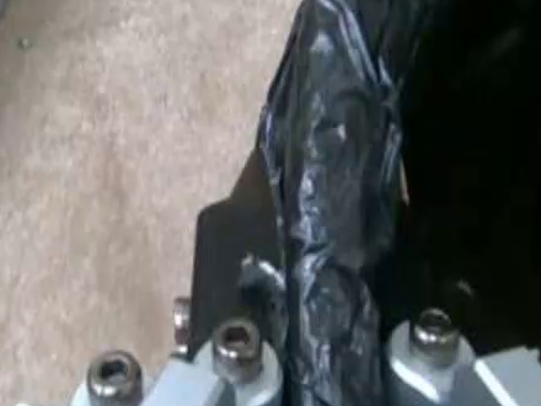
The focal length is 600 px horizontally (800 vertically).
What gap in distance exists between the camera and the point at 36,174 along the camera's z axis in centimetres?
49.0

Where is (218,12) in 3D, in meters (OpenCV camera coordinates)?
(-0.049, -0.132, 0.554)

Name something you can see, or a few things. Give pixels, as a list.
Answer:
- black bag [352, 122]

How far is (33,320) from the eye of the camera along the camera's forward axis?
0.43 meters

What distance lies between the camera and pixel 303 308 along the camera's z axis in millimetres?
106

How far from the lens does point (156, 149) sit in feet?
1.61

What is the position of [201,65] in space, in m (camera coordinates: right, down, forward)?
(-0.062, -0.091, 0.527)

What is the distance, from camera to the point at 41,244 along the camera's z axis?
0.46 metres

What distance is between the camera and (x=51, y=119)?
0.51 metres

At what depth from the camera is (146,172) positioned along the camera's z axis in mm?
483

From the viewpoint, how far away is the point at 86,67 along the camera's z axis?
0.54 meters
